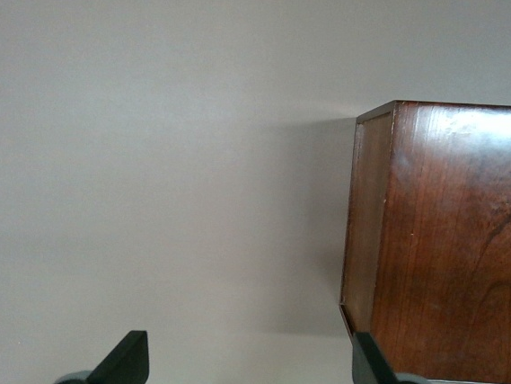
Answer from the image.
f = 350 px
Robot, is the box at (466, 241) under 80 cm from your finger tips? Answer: yes
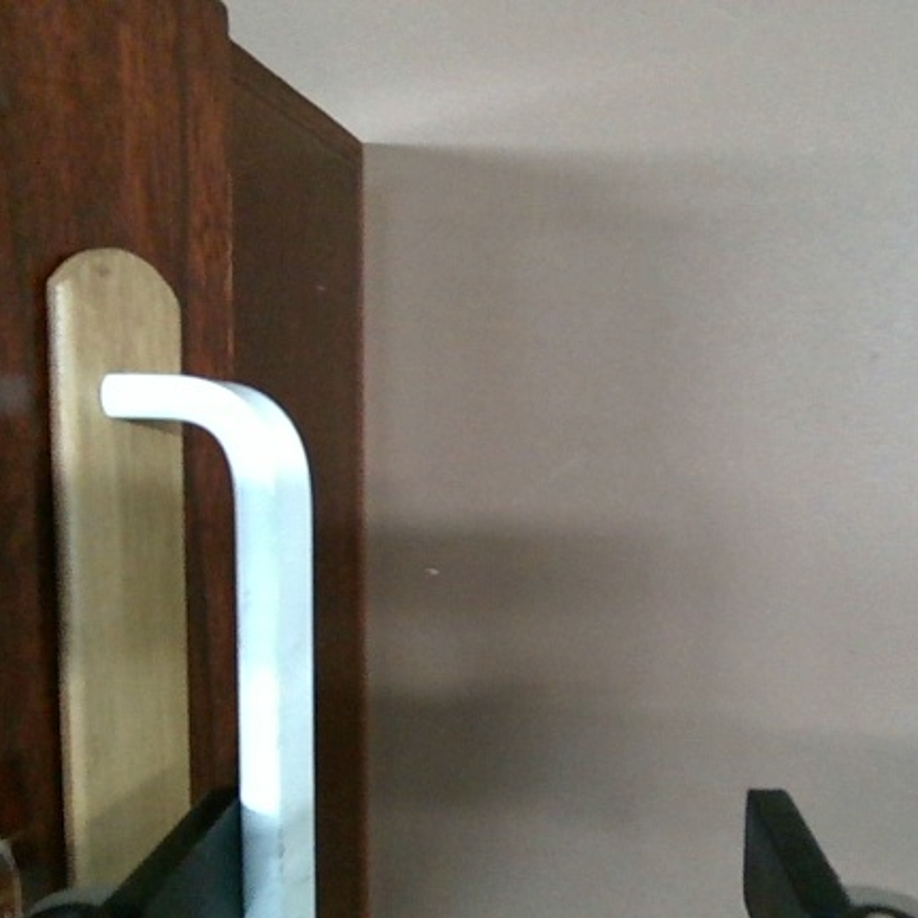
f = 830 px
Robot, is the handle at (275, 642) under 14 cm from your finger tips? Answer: yes
